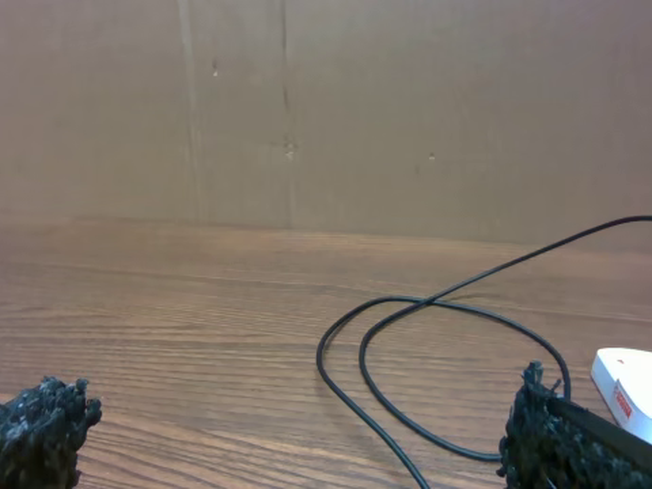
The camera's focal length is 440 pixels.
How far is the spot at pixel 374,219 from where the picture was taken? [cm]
63.1

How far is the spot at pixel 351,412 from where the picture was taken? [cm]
33.8

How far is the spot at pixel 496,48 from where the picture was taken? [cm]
52.0

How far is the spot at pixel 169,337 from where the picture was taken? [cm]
41.9

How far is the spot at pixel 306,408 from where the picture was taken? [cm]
34.0

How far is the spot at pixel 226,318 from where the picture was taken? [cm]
44.8

